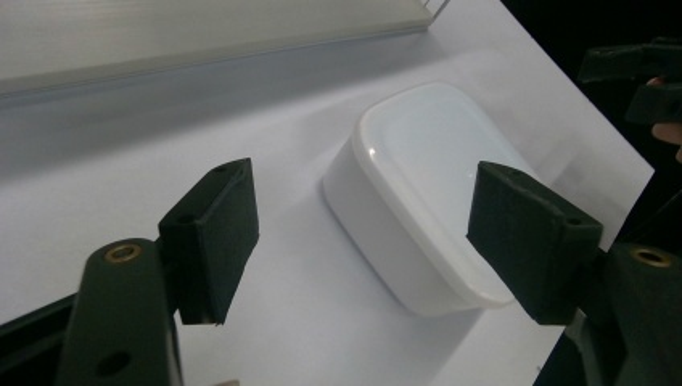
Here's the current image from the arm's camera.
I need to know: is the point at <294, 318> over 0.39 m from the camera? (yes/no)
no

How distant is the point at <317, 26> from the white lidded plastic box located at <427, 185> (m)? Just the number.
0.177

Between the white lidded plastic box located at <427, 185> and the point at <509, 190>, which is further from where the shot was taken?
white lidded plastic box located at <427, 185>

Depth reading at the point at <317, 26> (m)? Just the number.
0.281

